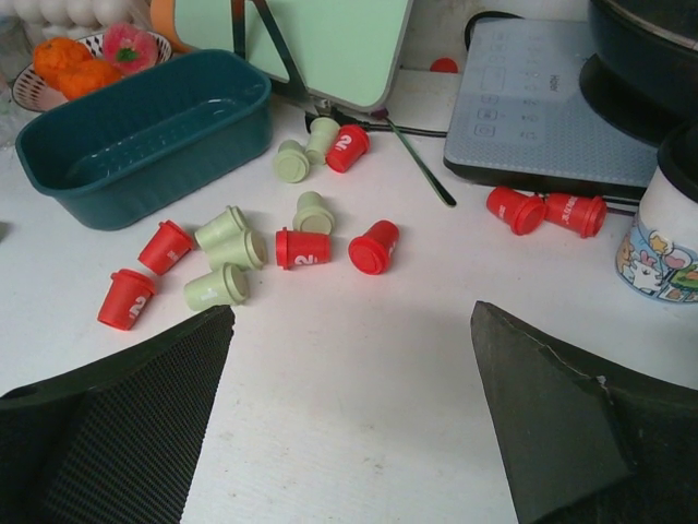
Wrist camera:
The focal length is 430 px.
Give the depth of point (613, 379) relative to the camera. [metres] 0.079 metres
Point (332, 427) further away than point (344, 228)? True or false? false
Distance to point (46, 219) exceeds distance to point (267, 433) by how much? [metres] 0.148 metres
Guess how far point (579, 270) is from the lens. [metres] 0.344 metres
